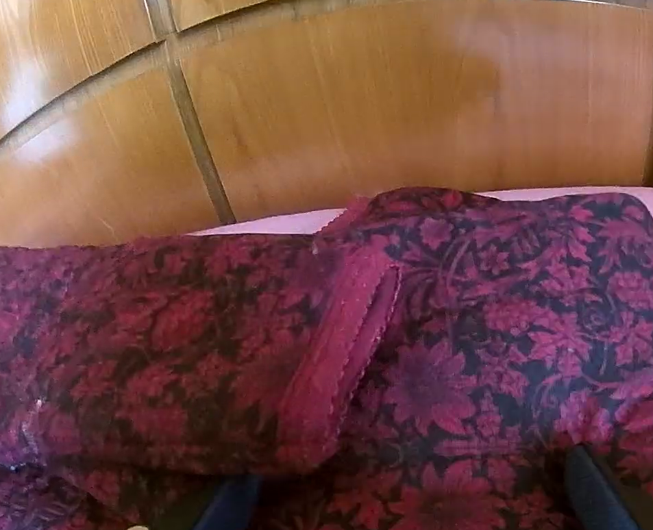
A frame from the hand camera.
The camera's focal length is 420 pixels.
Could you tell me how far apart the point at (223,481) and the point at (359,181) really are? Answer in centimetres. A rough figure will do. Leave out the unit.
29
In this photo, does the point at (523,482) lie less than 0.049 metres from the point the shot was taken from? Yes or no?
No.
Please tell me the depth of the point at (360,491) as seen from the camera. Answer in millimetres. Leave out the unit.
106
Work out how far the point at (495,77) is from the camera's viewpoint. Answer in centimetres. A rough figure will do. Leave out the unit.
28
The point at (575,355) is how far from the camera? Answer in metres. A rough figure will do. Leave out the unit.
0.11
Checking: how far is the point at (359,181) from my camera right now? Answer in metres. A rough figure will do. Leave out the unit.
0.35
